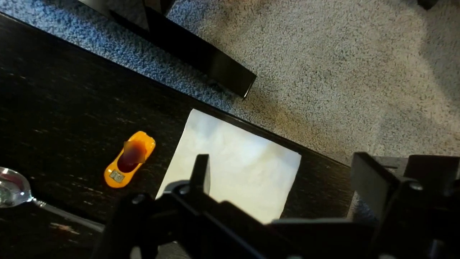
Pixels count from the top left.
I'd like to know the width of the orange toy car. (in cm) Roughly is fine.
3 cm
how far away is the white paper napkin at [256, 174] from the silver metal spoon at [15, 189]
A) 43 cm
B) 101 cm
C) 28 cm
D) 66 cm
C
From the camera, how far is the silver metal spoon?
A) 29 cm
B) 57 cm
A
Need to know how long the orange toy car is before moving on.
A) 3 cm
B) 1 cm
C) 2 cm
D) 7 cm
D
